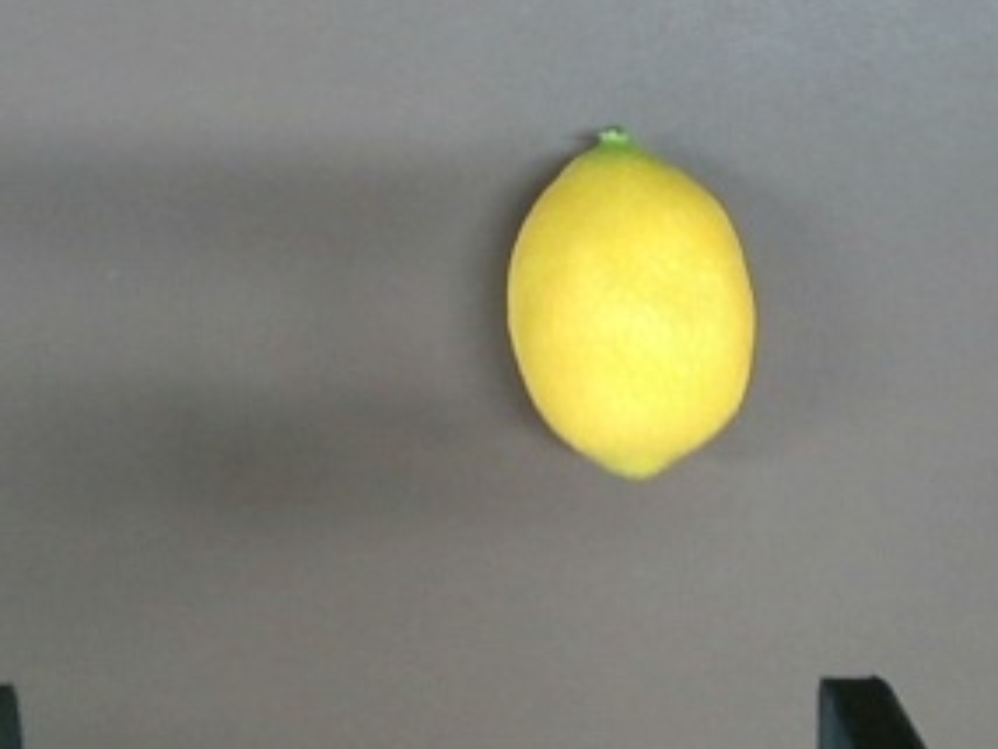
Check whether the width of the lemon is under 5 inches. yes
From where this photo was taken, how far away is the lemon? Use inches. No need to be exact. 13 inches
